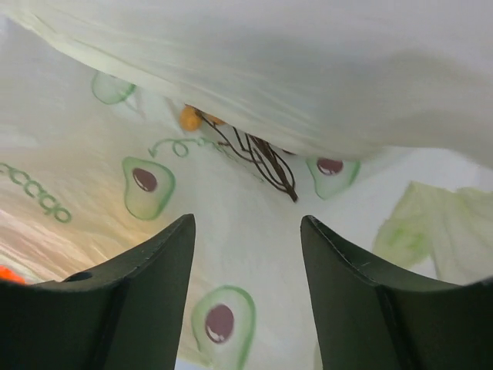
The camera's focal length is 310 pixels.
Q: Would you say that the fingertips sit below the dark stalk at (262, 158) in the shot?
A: yes
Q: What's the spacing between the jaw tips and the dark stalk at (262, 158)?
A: 14.7 cm
